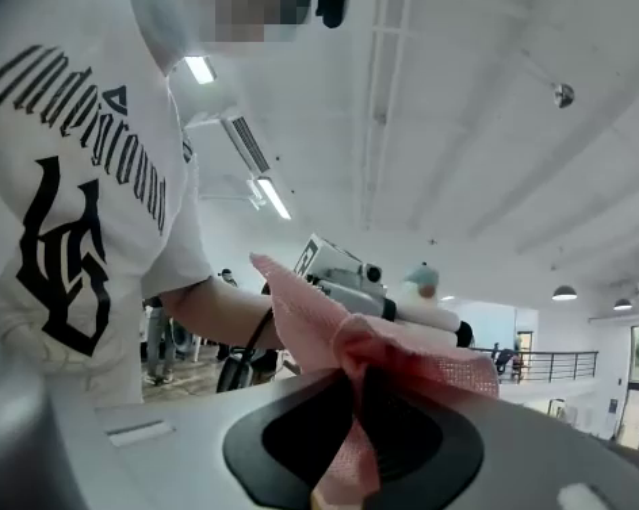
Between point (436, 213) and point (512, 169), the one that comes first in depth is point (512, 169).
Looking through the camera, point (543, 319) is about 312 centimeters away.
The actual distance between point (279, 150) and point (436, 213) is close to 311 centimeters.
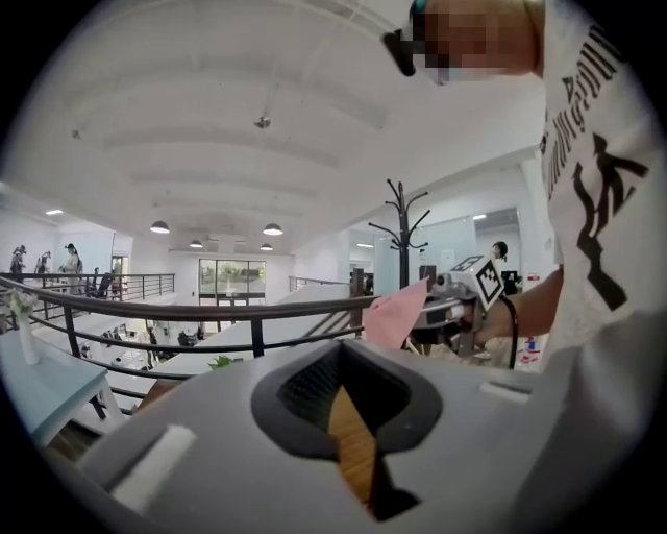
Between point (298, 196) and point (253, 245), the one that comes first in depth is point (298, 196).
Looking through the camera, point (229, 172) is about 316 centimeters away.
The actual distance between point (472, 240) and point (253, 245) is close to 736 centimeters.
